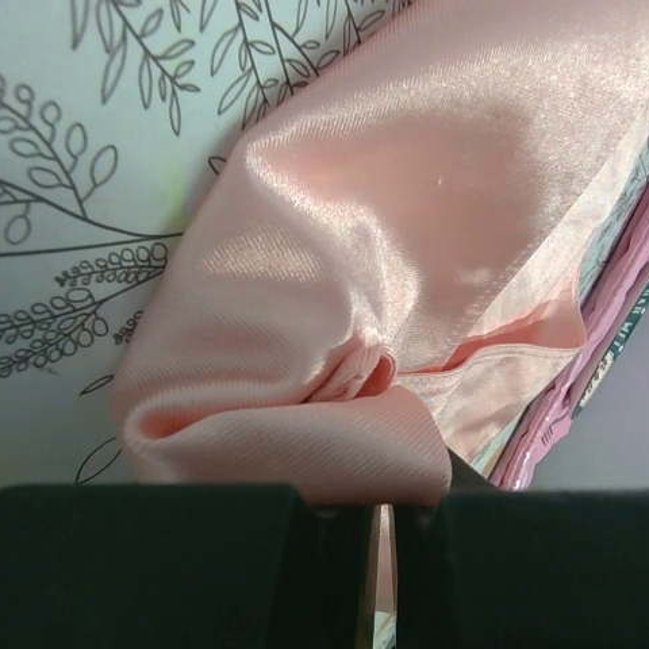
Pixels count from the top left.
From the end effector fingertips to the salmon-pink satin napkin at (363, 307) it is 56 millimetres.
